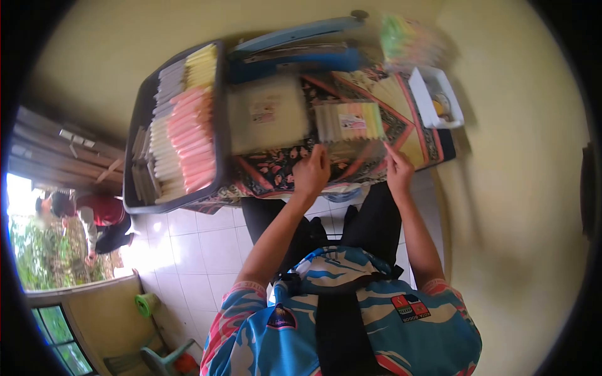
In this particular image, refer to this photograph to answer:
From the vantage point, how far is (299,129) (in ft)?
1.64

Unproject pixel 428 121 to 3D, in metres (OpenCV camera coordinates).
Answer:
(0.365, -0.198, 0.442)

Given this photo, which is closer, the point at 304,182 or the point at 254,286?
the point at 254,286

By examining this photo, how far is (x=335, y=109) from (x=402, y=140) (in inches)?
8.22

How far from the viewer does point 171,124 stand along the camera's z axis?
1.195 feet

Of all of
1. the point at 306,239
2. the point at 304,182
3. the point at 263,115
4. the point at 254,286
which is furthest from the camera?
the point at 306,239

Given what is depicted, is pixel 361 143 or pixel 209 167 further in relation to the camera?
pixel 361 143

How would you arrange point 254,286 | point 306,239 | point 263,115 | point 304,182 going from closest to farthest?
point 254,286 → point 304,182 → point 263,115 → point 306,239

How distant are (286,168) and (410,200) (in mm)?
324

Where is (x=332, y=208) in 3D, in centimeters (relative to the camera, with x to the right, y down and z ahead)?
(18.3, 11.3, 116.7)

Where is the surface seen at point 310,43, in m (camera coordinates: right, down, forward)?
(0.025, -0.417, 0.430)

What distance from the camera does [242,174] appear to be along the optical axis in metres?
0.49

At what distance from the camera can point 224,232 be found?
1201 mm

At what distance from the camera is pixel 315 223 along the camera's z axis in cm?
102.7

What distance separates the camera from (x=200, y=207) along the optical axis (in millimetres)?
641

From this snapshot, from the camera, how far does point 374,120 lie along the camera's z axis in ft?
1.52

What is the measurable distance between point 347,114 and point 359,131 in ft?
0.18

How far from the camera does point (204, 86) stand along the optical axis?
1.251 ft

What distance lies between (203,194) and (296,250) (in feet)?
1.58

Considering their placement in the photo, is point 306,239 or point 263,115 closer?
point 263,115

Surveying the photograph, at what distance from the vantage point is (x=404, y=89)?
1.643 ft

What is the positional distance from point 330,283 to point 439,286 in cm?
24.9

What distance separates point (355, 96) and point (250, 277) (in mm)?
556
